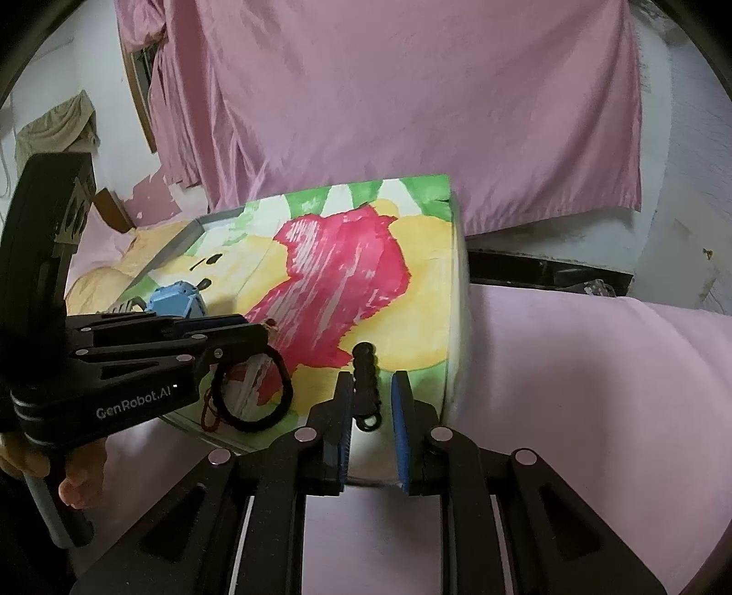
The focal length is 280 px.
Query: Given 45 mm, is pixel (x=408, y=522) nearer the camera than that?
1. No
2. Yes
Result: 1. No
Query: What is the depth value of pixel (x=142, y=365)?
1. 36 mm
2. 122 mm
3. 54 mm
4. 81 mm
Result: 4. 81 mm
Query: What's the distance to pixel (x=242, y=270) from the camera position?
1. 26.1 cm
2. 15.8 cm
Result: 1. 26.1 cm
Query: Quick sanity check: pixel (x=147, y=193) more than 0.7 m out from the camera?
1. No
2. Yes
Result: 2. Yes
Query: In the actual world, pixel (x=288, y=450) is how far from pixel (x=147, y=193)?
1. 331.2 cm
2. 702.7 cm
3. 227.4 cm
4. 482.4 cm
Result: 3. 227.4 cm
